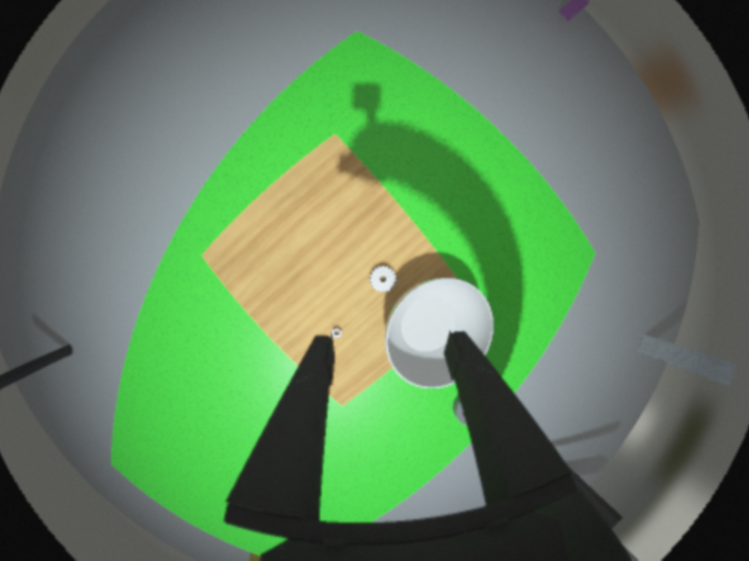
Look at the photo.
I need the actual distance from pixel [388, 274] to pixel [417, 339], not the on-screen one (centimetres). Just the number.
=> 11.3
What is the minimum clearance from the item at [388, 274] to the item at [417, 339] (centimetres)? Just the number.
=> 2.2
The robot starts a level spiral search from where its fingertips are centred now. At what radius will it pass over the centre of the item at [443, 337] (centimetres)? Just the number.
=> 13.6
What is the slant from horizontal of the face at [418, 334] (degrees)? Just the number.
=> 0
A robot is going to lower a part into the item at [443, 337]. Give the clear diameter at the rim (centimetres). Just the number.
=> 15.3
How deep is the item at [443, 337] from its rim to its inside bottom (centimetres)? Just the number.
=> 5.9
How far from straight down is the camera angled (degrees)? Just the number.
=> 10
